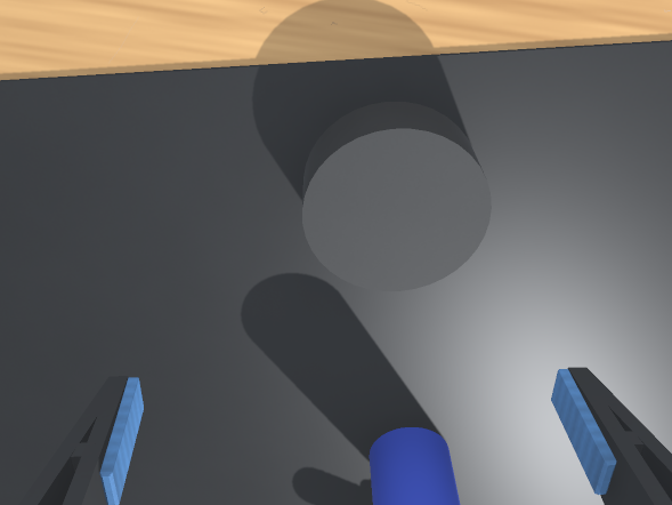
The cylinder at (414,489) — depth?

About 0.257 m.

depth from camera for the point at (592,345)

About 0.260 m.

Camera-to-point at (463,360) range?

About 0.263 m.

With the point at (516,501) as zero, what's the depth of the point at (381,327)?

About -0.058 m.

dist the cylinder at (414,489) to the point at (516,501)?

About 0.078 m.

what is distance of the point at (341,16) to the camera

About 0.191 m.

